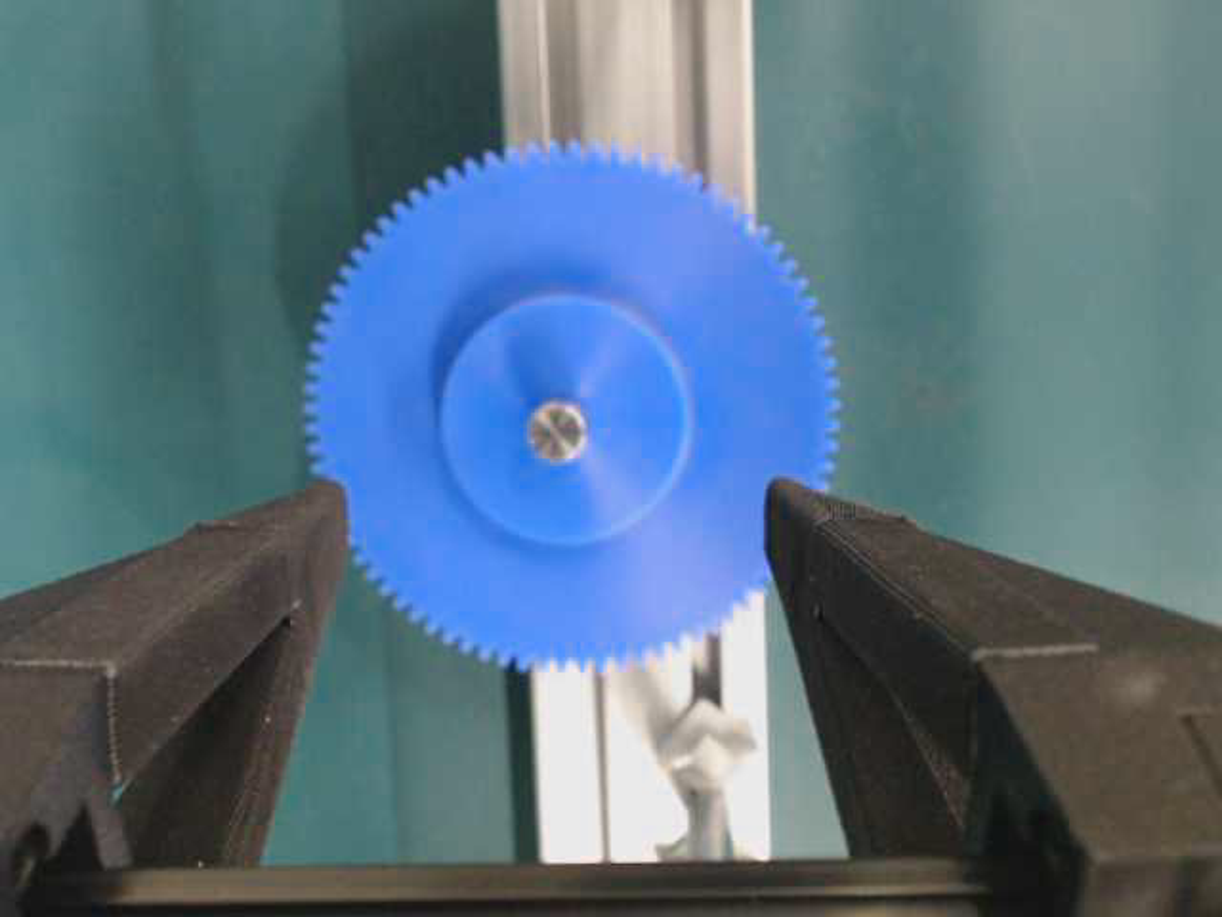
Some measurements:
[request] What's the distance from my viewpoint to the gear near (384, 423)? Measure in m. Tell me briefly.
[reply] The gear near (384, 423) is at a depth of 0.279 meters.
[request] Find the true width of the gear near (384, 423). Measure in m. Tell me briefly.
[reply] In reality, the gear near (384, 423) is 0.120 meters wide.
